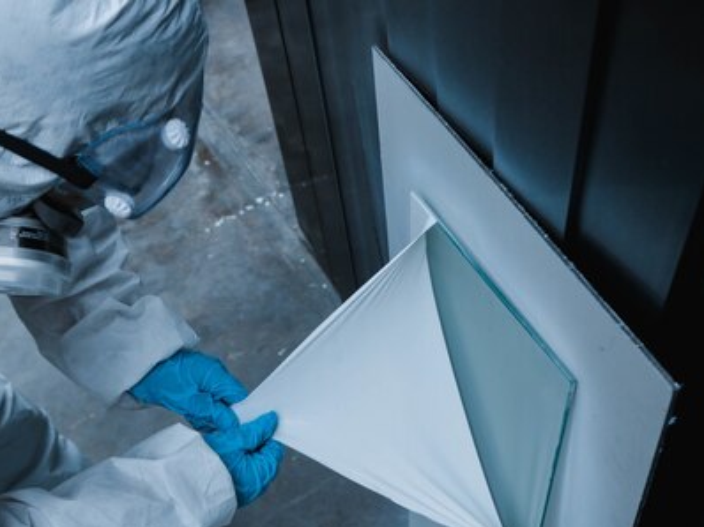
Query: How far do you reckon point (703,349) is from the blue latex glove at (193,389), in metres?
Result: 0.66 metres
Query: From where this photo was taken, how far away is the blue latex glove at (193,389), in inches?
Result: 43 inches
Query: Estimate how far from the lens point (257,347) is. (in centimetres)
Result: 171 centimetres
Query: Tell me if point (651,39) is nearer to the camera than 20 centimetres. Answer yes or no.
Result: no
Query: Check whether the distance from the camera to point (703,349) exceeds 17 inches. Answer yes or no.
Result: yes
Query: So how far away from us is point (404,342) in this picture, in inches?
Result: 32 inches
